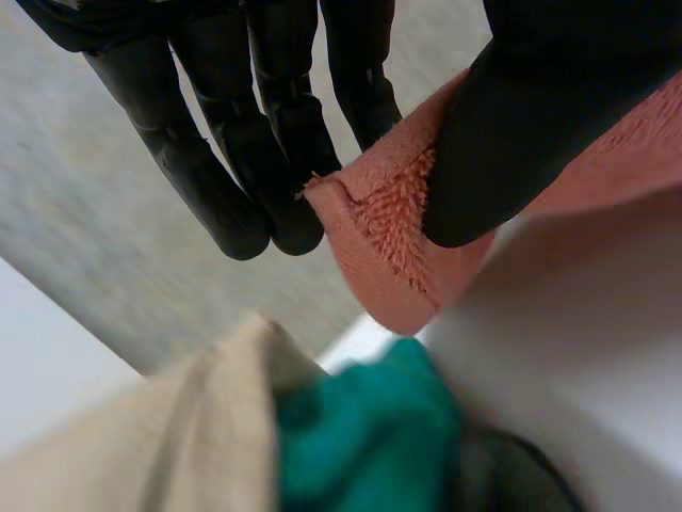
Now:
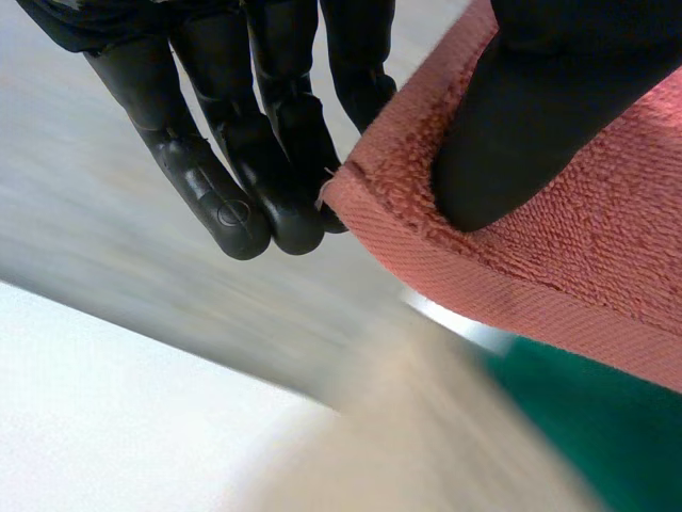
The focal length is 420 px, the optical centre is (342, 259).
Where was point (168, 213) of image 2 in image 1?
[111, 190]
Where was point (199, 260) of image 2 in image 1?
[125, 243]
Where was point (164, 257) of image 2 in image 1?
[92, 229]
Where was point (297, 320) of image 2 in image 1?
[202, 334]
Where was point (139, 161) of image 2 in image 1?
[100, 135]
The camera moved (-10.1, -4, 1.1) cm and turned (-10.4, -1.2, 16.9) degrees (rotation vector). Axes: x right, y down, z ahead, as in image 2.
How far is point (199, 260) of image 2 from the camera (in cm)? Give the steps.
In image 1: (125, 243)
Lens distortion: small
Corrected for the turn = (125, 243) rotated by (10.4, 1.2, -16.9) degrees = (127, 230)
Parallax in x = 127 - 199 = -72 px
Pixels from centre = 127 - 342 = -215 px
Depth = (focal length · move right - pixels from centre · move ahead) / parallax = (420 · (-10.1) - (-215) · 1.1) / (-72) = (-4242 - (-236.5)) / (-72) = -4005.5 / (-72) = 55.6 cm
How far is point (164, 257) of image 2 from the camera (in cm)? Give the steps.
In image 1: (92, 229)
Lens distortion: small
Corrected for the turn = (92, 229) rotated by (10.4, 1.2, -16.9) degrees = (91, 227)
Parallax in x = 91 - 164 = -73 px
Pixels from centre = 91 - 342 = -251 px
Depth = (focal length · move right - pixels from centre · move ahead) / parallax = (420 · (-10.1) - (-251) · 1.1) / (-73) = (-4242 - (-276.1)) / (-73) = -3965.9 / (-73) = 54.3 cm
